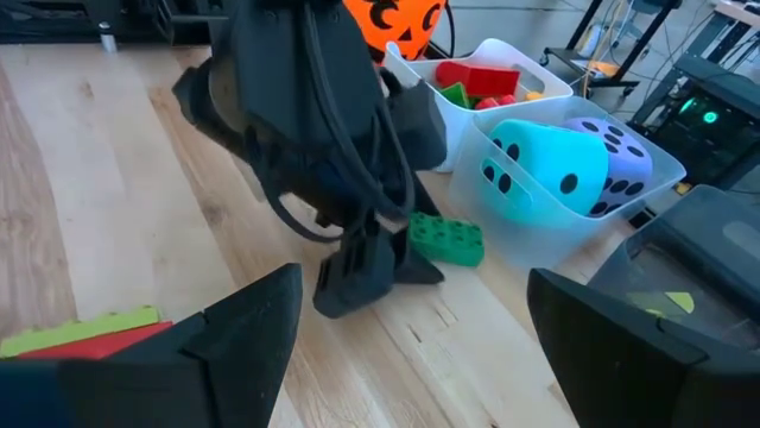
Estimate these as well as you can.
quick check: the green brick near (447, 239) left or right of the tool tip right
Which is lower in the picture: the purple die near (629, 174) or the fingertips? the fingertips
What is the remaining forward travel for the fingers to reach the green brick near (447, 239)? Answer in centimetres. 19.9 cm
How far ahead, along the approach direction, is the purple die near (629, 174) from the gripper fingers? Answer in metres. 0.243 m
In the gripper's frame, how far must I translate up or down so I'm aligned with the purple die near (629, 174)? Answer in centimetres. 3.2 cm down
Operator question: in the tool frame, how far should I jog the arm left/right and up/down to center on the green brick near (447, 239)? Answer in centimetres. 4.4 cm to the right and 7.6 cm down
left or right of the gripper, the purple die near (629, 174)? right
